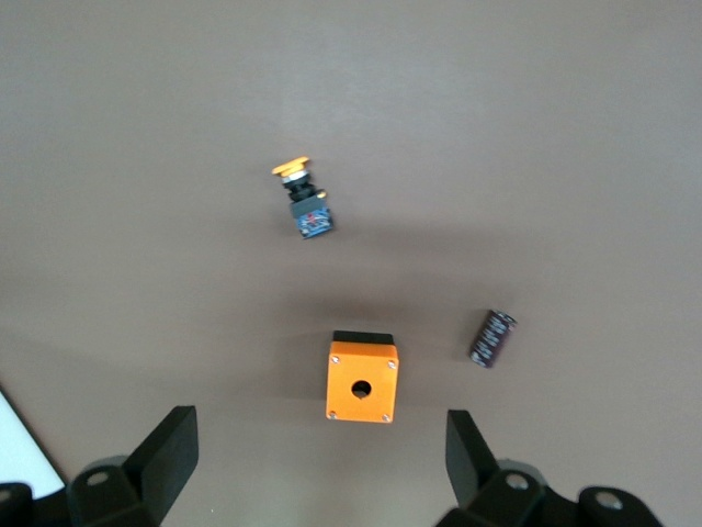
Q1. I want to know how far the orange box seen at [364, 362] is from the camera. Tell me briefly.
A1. I'd say 17.6 inches.

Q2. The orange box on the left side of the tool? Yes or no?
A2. No.

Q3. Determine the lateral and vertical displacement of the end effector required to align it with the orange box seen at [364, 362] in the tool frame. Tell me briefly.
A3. Move 1.0 inches right and 3.0 inches down.

